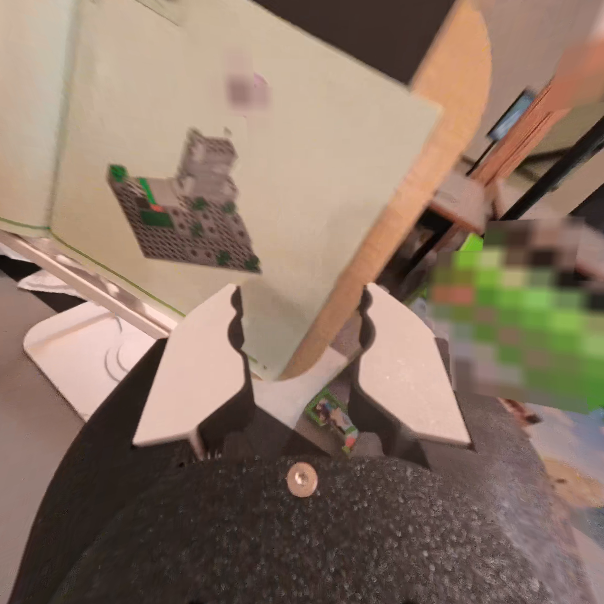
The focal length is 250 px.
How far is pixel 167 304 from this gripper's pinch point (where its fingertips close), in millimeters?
98

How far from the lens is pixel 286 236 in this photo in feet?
0.474

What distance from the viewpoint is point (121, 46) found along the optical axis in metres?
0.131

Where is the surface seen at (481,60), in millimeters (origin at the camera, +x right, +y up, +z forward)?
(77, 104, 109)

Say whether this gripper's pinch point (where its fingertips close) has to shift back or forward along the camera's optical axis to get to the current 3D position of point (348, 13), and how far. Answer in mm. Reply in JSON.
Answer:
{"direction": "back", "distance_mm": 33}

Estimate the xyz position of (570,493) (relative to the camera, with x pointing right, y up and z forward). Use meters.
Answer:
(0.198, -0.142, 0.187)

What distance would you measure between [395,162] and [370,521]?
0.447 ft

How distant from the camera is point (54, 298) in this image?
0.332m

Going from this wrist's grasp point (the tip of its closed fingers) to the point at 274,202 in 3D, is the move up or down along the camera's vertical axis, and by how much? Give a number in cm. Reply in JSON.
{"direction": "up", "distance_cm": 4.6}

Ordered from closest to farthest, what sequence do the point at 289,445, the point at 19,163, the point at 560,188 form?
the point at 19,163 < the point at 289,445 < the point at 560,188

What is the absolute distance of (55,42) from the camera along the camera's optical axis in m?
0.130

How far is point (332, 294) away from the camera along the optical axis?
0.488 ft

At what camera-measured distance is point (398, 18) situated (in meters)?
0.109

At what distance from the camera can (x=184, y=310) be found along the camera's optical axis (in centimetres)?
17.3

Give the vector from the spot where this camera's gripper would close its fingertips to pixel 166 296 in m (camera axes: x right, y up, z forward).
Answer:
(-0.093, -0.005, 0.029)

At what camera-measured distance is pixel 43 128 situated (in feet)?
0.475

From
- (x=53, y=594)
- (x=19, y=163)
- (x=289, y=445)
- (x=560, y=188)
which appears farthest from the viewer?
(x=560, y=188)

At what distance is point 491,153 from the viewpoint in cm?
180.6

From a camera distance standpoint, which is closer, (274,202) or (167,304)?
(274,202)

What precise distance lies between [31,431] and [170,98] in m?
0.325

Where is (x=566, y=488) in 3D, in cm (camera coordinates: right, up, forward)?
(19.5, -13.7, 18.7)

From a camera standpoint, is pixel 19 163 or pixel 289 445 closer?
pixel 19 163

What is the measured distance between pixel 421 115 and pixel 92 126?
0.595 feet

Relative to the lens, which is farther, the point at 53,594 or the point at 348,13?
the point at 348,13

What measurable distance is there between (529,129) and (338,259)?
7.686 ft

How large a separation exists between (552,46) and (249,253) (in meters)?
6.396

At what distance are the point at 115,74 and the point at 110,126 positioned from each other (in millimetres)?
25
